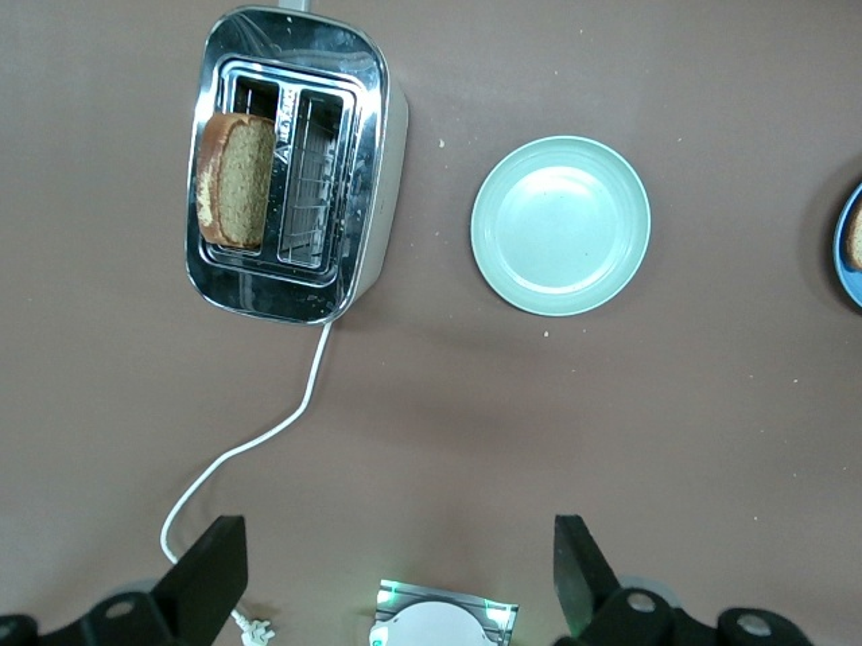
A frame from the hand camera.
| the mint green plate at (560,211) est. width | 19.7cm |
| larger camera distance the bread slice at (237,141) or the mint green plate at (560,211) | the mint green plate |
